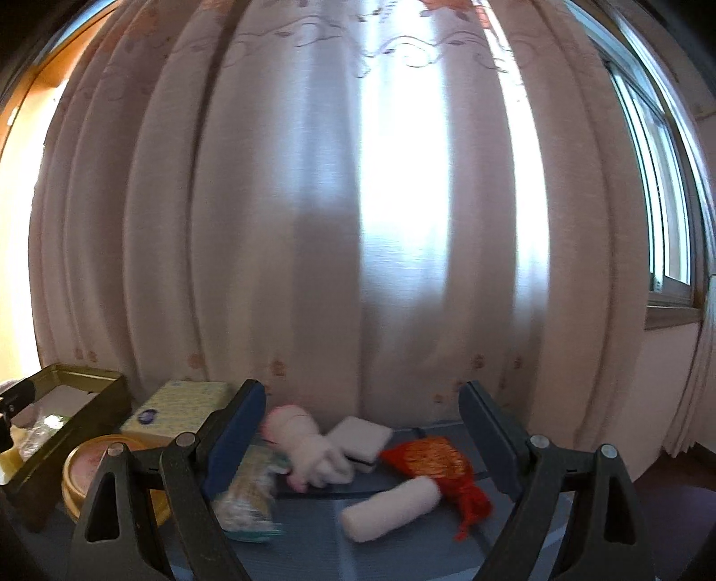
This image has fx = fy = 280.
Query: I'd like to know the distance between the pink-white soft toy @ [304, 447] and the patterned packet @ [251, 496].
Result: Looks like 2.6 in.
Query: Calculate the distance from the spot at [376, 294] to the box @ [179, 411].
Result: My estimate is 9.3 in.
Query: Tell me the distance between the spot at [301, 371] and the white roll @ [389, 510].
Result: ~6.6 in
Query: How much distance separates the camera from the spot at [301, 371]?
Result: Depth: 11.1 in.
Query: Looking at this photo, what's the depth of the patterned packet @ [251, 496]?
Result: Roughly 6.2 in.
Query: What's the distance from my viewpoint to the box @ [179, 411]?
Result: It's roughly 8.5 in from the lens.
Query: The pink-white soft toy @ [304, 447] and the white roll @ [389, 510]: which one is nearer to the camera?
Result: The white roll.
